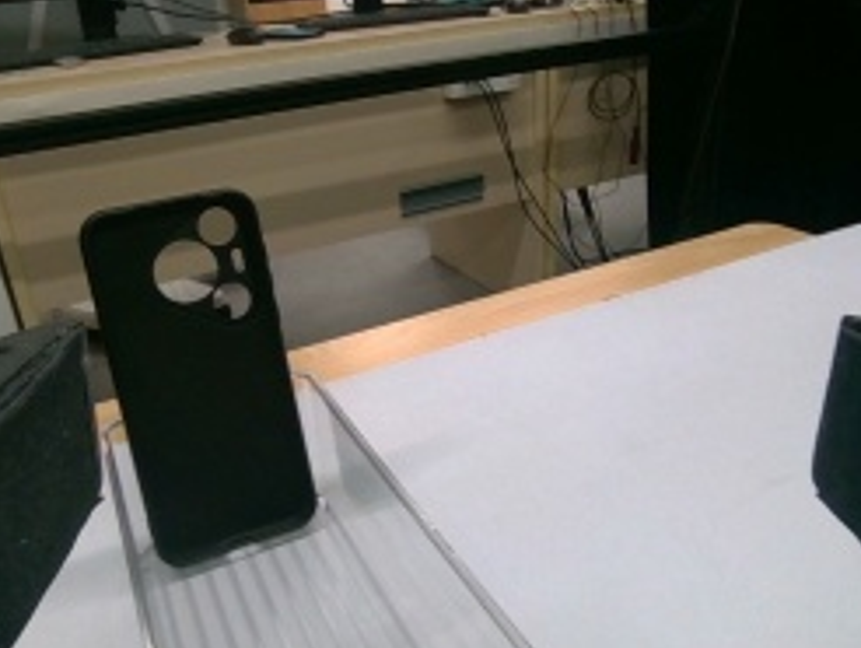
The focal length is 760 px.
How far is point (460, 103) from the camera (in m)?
1.611
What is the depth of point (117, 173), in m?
1.395
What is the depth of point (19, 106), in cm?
126.4
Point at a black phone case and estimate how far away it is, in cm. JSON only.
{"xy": [197, 362], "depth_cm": 34.8}
